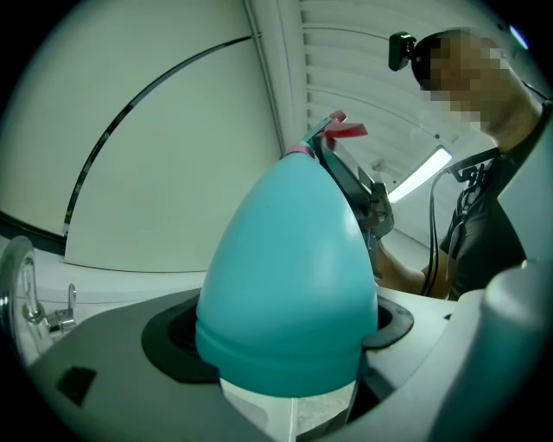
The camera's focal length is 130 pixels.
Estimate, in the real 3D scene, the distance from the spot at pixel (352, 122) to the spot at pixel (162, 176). 207 cm
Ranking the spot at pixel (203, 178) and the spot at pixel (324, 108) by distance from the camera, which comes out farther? the spot at pixel (324, 108)
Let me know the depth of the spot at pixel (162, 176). 69 cm
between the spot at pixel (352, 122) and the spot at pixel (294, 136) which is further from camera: the spot at pixel (294, 136)
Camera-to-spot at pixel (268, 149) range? 168 cm
